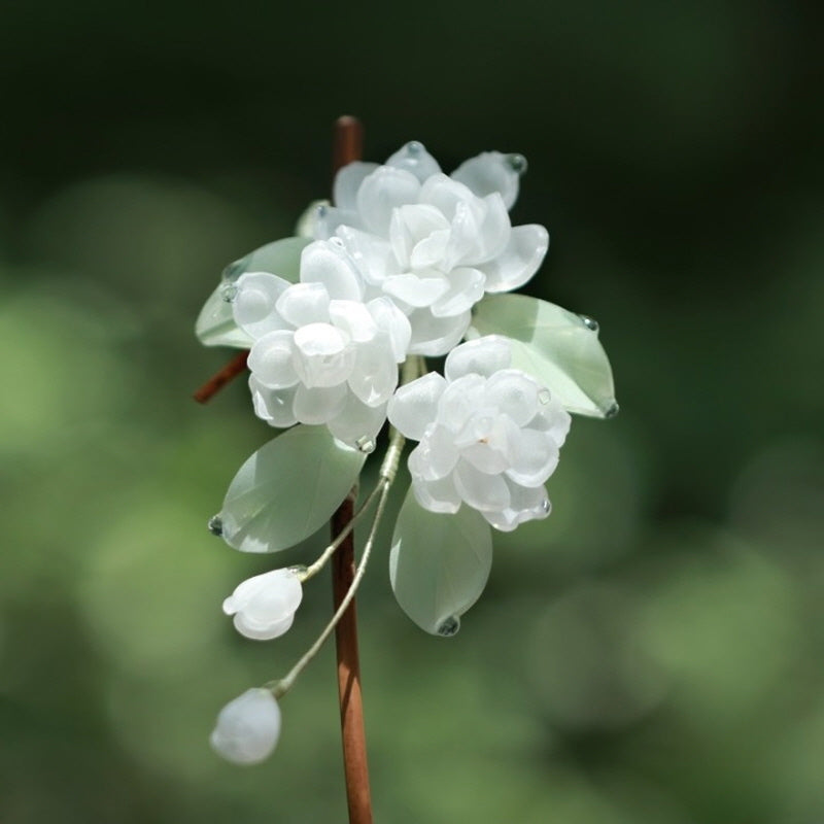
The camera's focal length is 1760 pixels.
**I'd like the distance from the camera to the white blossom with dewdrop @ column 433, row 236. Measure in centimetres.**
24.3 cm or so.

**depth from camera for the flower petal @ column 517, row 259
Measure in centimetres.**
That's 25.0 cm.

**Along the viewing direction, how far away is the leaf with pointed tip @ column 439, row 563 in centimetres?**
The camera is 23.7 cm from the leaf with pointed tip @ column 439, row 563.

**How far away from the viewer does the white flower bud @ column 265, row 604 sit in centimetres?**
Close to 22.1 cm.

**Distance of the surface at column 351, row 701 from the lens in centimetres?**
22.6 cm or so.

**Say the depth of the surface at column 319, row 499. Measure in centimetres.**
About 23.6 cm from the camera.

**Report the depth value at the surface at column 494, row 211. Measure in centimetres.**
Somewhere near 24.9 cm.

**Camera-to-surface at column 382, row 351 range in centimetres?**
Close to 23.1 cm.

